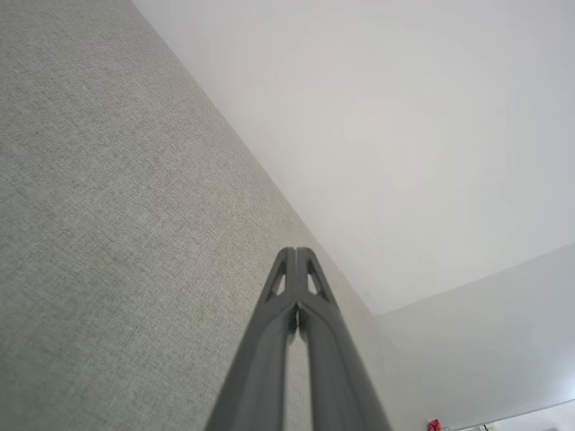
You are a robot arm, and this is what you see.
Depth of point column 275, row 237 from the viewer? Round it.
14in.

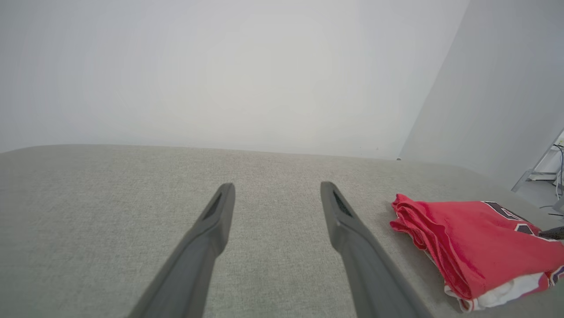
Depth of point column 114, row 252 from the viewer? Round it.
8in.

